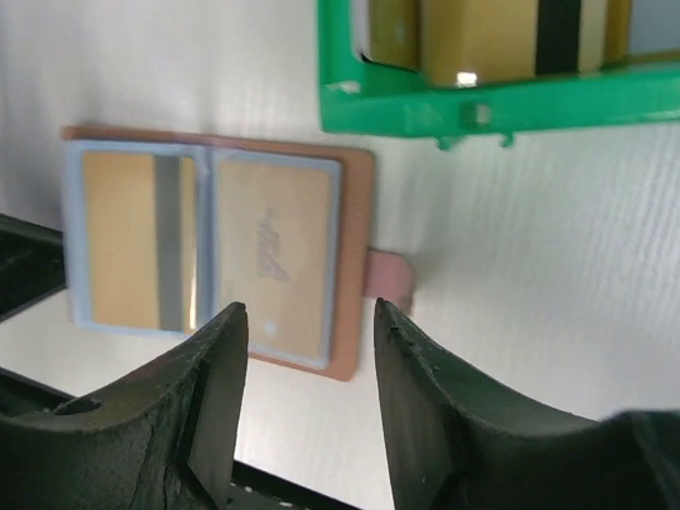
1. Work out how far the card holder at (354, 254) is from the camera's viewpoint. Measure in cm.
20.9 cm.
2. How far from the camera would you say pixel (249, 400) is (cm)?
25.5 cm.
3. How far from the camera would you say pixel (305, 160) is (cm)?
20.8 cm.
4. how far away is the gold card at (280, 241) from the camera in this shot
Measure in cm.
21.5 cm.
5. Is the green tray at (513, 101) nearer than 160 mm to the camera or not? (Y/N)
Y.
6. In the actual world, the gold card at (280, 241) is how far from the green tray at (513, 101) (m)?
0.127 m.
